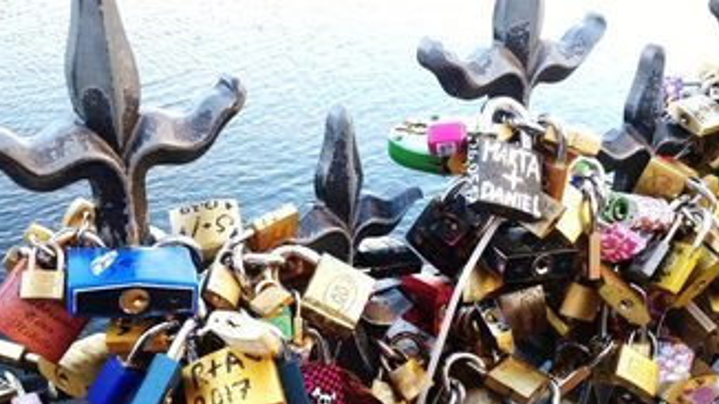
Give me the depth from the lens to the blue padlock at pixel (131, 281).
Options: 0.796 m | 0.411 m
0.796 m
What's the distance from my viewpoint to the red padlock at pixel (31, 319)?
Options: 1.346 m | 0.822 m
0.822 m
